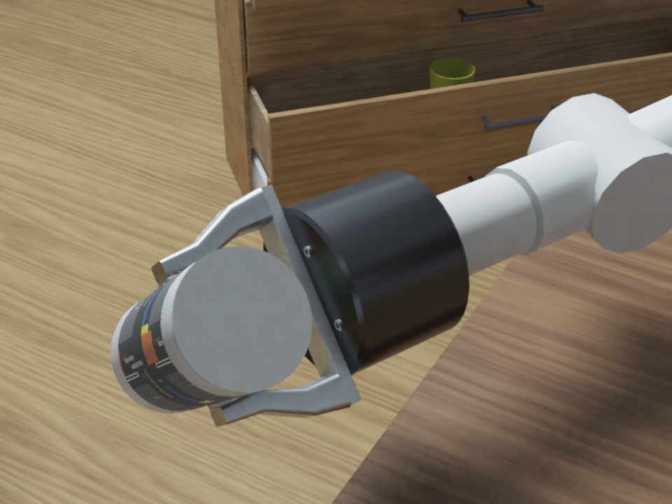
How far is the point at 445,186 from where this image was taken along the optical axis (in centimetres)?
172.2

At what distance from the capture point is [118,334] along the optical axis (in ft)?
1.384

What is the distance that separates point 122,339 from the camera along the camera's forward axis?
0.412 meters

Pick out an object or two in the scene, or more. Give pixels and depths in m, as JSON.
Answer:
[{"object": "bottle", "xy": [213, 332], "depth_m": 0.352}]

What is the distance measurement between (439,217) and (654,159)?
0.131m

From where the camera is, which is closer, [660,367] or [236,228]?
[236,228]

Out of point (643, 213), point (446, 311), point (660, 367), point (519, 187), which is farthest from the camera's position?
point (660, 367)

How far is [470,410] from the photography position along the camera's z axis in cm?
53.0

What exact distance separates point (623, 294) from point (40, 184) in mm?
1427

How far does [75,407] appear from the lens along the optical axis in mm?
1389

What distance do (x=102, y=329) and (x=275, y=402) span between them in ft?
3.761

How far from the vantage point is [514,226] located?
0.479 meters

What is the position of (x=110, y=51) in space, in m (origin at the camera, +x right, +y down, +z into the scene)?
(-0.510, -0.453, 2.271)

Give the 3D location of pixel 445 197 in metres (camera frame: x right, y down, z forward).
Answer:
(0.052, -0.026, 0.476)

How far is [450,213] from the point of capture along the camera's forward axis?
0.466m

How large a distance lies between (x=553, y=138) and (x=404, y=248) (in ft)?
0.494

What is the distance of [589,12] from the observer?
5.630 feet

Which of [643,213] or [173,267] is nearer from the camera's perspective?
[173,267]
